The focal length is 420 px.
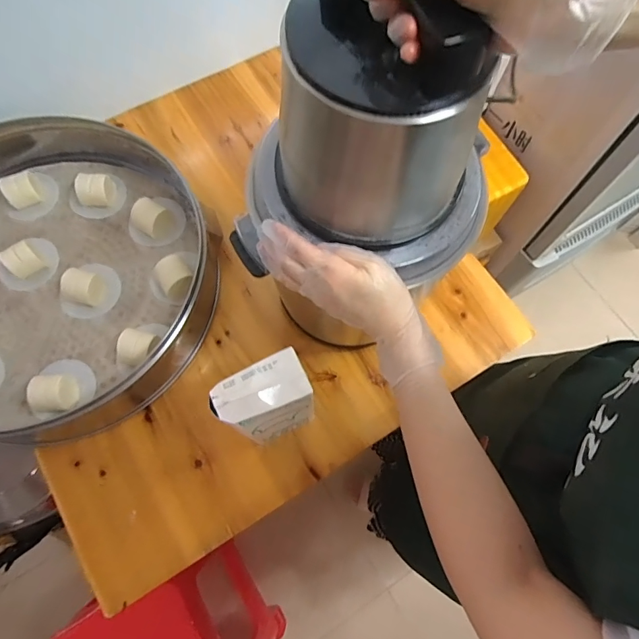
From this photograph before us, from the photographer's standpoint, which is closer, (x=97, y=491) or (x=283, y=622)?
(x=97, y=491)

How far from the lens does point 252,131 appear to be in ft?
2.738

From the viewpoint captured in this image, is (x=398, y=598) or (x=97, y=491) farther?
(x=398, y=598)

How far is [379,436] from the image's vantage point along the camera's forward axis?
24.84 inches

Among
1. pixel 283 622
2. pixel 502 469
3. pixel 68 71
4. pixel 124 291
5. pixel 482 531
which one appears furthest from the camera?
pixel 68 71

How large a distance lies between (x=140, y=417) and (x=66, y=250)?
12.47 inches

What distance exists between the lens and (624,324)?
4.788 feet

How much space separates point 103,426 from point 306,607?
888 millimetres

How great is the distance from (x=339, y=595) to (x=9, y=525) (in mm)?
860

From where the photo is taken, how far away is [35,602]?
1.463m

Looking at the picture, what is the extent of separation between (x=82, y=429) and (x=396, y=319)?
0.506m

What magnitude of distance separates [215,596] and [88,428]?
0.704 meters

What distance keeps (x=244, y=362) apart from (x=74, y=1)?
46.28 inches

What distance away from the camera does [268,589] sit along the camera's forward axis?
112.3cm

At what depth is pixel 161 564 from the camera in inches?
21.80

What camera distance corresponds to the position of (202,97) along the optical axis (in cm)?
84.1

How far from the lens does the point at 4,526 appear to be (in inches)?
35.82

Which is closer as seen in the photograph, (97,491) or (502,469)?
(502,469)

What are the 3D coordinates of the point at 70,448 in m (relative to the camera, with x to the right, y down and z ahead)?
(-0.361, 0.189, 0.605)

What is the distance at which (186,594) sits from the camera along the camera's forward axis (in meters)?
0.856

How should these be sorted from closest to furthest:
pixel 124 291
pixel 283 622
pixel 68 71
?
pixel 124 291
pixel 283 622
pixel 68 71

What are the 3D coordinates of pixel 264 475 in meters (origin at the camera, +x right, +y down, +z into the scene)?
(-0.082, 0.231, 0.610)

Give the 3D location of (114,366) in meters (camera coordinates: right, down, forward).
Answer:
(-0.313, 0.073, 0.641)
